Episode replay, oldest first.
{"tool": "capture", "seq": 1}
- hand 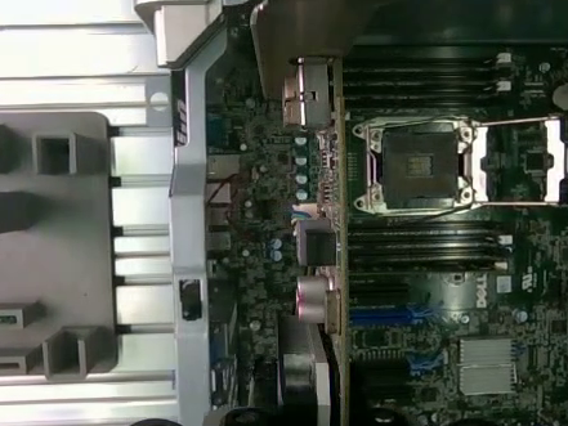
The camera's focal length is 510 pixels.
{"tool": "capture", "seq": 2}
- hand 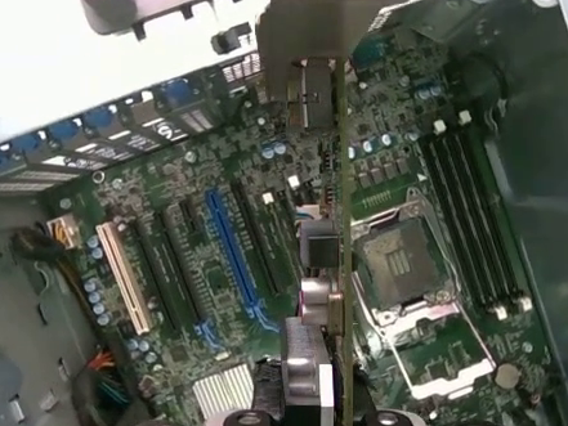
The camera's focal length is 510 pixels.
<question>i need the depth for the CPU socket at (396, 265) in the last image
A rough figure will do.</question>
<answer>15 inches.</answer>
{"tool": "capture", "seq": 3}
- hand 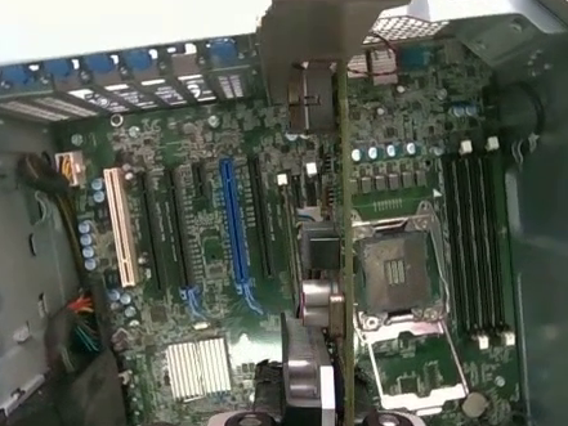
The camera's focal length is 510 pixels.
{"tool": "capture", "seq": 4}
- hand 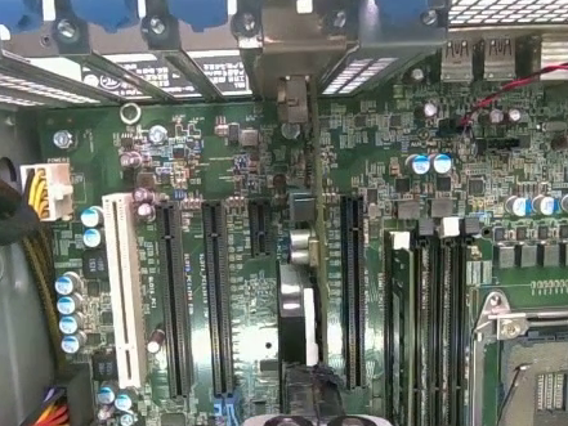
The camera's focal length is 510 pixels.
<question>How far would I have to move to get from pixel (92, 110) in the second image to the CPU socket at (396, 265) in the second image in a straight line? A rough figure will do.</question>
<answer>10 inches.</answer>
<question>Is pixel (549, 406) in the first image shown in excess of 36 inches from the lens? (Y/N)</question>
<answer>N.</answer>
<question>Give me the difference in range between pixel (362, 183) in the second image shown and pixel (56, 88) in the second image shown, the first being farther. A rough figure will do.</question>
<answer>6 inches.</answer>
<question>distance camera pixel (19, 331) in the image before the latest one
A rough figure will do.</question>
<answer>11 inches.</answer>
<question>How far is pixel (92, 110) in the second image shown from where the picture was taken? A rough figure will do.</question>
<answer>9 inches.</answer>
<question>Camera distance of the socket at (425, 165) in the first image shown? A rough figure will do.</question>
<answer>15 inches.</answer>
